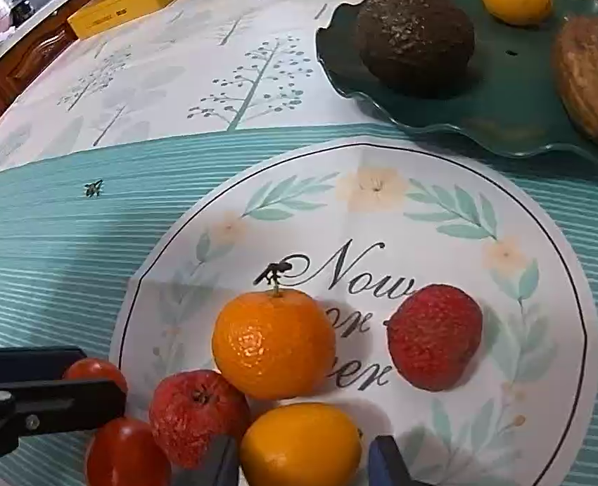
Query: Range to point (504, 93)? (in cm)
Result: approximately 21.4 cm
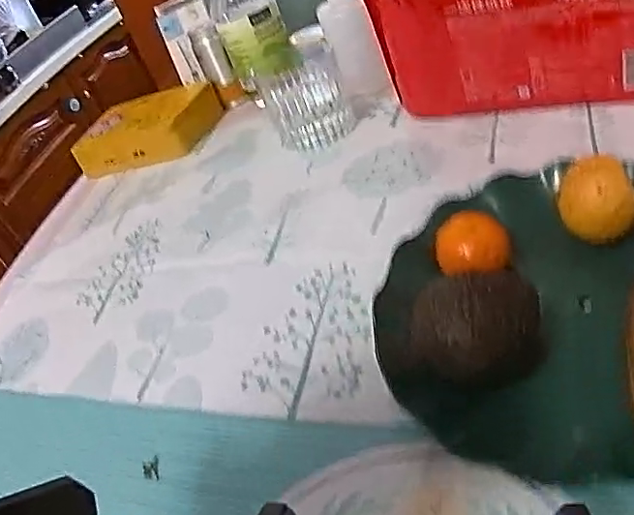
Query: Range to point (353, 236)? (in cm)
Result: approximately 44.8 cm
